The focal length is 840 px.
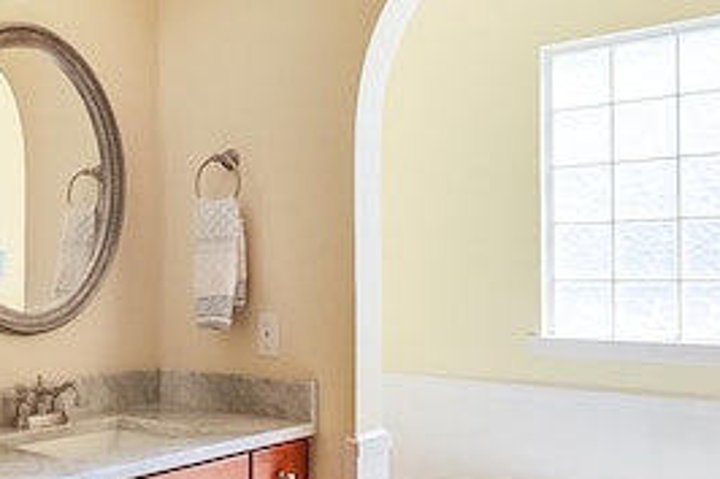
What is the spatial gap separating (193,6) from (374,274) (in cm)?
97

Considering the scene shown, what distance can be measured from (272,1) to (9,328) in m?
1.13

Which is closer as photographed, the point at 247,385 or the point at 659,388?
the point at 247,385

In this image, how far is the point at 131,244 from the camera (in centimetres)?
241

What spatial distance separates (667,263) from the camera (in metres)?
3.21

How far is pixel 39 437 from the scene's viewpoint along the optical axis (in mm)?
1951

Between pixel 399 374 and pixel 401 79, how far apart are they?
1.21m

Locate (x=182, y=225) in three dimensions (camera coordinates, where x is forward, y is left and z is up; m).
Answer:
(2.45, 0.53, 0.04)

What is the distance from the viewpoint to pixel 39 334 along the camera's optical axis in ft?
6.93

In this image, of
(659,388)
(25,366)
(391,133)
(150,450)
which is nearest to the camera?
(150,450)

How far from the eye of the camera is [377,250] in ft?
7.38

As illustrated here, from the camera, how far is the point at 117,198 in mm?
2344

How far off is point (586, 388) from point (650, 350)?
0.25m

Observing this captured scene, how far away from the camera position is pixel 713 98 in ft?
10.3

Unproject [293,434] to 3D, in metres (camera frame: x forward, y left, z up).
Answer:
(2.11, 0.17, -0.50)

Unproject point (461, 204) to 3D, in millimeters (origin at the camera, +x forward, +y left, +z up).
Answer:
(3462, -372, 129)

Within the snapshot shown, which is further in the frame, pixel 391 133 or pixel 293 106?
pixel 391 133

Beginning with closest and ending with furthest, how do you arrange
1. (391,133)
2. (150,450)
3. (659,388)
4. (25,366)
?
(150,450) → (25,366) → (659,388) → (391,133)

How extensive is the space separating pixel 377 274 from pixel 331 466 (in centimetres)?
51

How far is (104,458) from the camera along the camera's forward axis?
1657 millimetres

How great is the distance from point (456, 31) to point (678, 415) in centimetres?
163

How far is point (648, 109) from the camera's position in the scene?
3246mm

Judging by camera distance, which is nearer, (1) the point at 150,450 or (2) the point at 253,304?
(1) the point at 150,450
